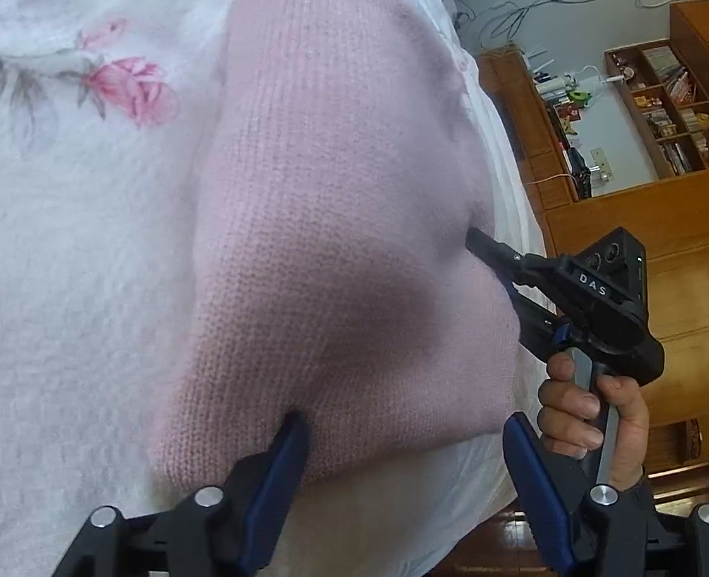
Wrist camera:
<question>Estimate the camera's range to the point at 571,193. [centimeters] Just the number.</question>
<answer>168.7</answer>
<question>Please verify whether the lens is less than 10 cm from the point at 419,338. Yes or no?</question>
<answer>no</answer>
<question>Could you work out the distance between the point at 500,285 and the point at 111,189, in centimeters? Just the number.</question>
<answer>21.9</answer>
